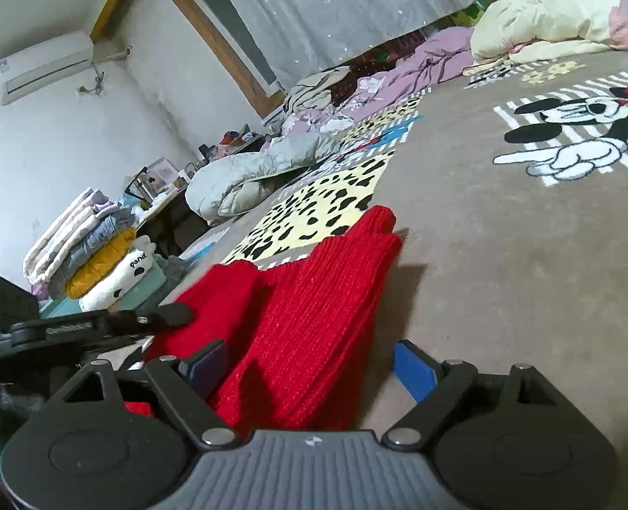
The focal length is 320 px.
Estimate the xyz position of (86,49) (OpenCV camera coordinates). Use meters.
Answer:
(-1.659, -1.547, 1.500)

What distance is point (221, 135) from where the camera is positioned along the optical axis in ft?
6.83

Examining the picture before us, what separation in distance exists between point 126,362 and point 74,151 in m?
1.92

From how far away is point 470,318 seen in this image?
0.455ft

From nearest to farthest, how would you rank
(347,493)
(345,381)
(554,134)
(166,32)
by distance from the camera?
(347,493), (345,381), (554,134), (166,32)

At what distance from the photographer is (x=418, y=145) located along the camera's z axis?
1.403 ft

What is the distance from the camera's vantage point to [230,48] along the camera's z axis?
1679mm

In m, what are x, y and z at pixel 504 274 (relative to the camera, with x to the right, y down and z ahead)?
(0.101, 0.009, 0.146)

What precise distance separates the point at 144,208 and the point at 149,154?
23.40 inches

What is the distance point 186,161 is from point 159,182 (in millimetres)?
380

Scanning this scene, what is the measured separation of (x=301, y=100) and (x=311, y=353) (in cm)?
148.0

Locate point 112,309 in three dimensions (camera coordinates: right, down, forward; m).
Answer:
(-0.401, 0.105, 0.532)

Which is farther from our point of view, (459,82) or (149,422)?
(459,82)

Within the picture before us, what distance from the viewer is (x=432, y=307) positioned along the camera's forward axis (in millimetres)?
162

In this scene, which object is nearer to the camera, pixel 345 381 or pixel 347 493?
pixel 347 493

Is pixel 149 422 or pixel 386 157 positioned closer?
pixel 149 422

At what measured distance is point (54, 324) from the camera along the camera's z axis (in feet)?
0.48

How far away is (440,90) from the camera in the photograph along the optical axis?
809 millimetres

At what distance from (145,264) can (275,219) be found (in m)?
0.27

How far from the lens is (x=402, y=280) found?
19.8cm

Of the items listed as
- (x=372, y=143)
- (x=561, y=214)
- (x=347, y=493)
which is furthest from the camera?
(x=372, y=143)

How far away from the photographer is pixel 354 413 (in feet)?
0.40

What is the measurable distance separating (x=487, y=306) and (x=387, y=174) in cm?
28.5
